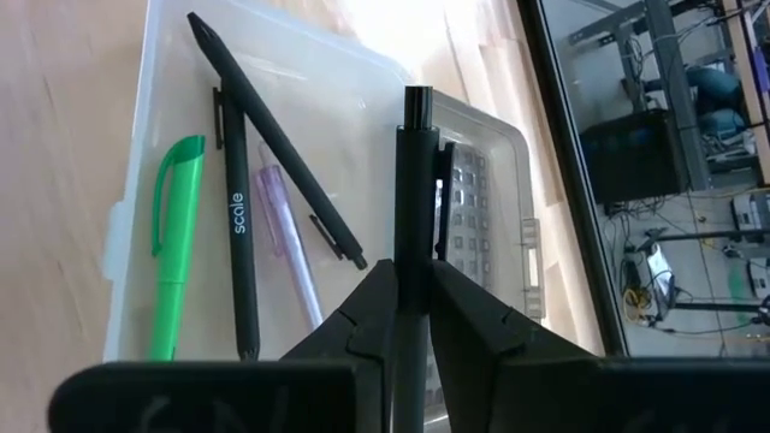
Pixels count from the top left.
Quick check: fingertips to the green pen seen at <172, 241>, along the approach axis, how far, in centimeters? 5
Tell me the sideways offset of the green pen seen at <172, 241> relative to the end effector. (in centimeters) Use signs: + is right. -10
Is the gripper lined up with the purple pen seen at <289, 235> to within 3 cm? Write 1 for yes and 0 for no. 0
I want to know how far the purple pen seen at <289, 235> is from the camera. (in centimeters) 20
